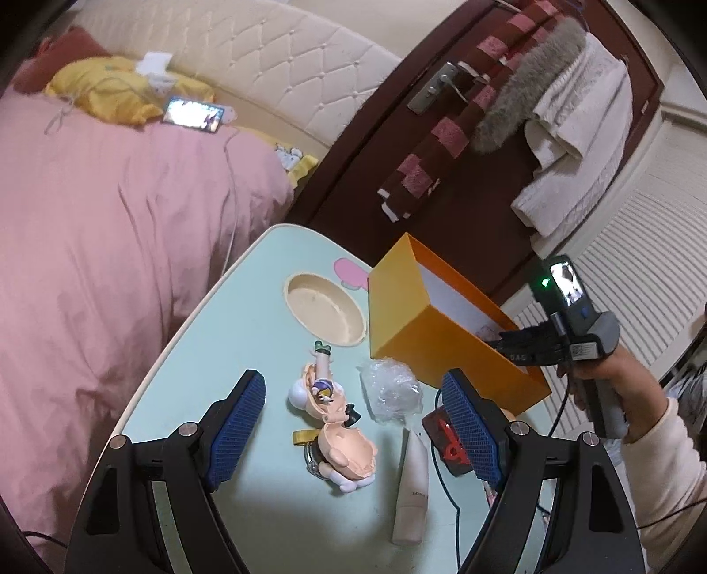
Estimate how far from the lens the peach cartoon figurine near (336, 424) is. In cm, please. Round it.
about 12 centimeters
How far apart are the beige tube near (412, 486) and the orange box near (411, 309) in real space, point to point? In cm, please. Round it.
about 12 centimeters
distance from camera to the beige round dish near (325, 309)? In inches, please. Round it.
about 9 inches
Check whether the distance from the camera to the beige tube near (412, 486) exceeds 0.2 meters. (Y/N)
N
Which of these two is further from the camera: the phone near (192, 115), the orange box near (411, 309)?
the phone
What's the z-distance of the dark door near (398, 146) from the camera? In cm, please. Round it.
about 66 centimeters
